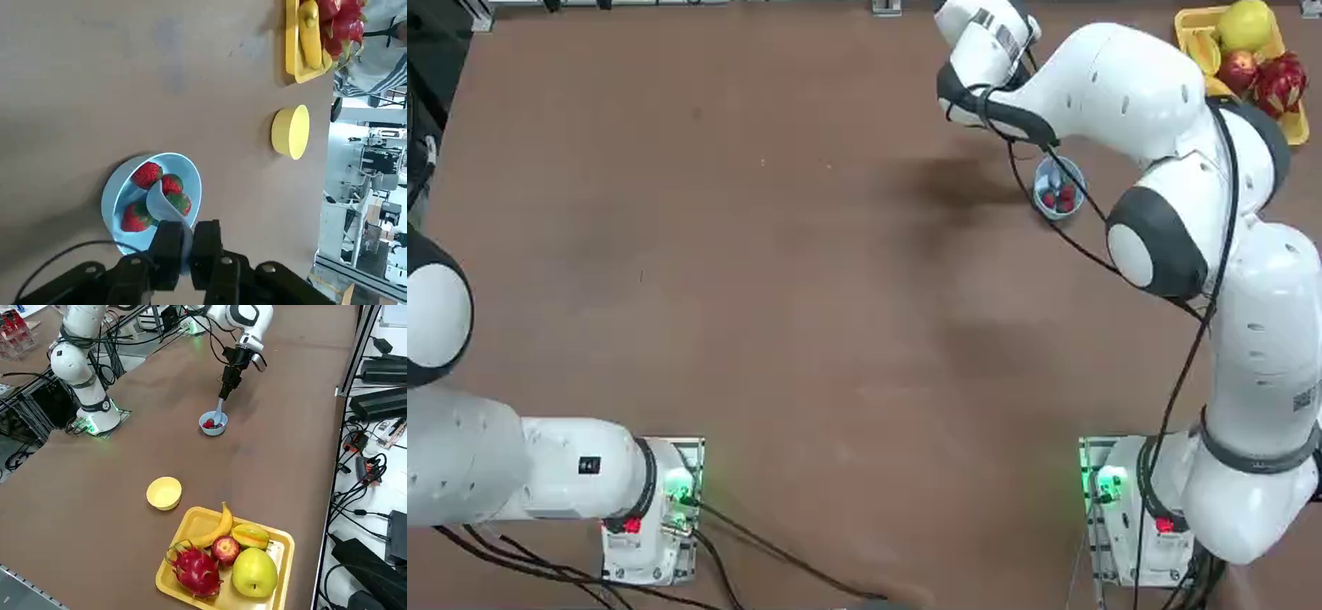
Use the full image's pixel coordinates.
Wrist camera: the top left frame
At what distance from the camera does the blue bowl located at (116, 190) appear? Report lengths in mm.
approximately 239 millimetres

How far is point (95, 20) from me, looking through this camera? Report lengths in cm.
approximately 22.5 centimetres

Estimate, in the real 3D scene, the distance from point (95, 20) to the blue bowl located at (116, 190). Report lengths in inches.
approximately 6.3 inches

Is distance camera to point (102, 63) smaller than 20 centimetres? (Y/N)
N

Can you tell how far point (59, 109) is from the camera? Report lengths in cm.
approximately 21.6 centimetres

